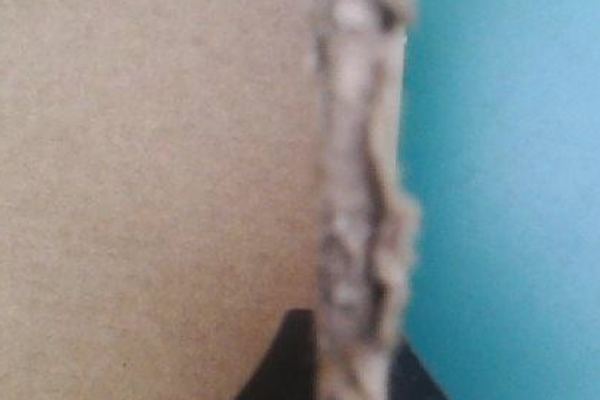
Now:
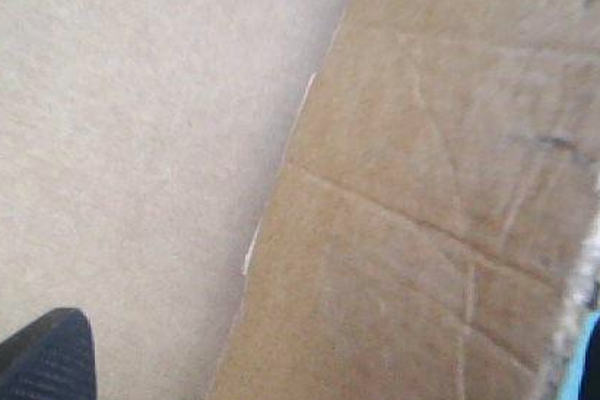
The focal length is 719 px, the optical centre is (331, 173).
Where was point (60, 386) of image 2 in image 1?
on the gripper
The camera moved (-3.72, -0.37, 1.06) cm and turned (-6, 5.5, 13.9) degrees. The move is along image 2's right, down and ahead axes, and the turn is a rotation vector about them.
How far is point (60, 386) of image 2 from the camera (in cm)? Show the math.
In image 1: it moves with the camera, so can't triangulate
Estimated depth ≈ 10.7 cm
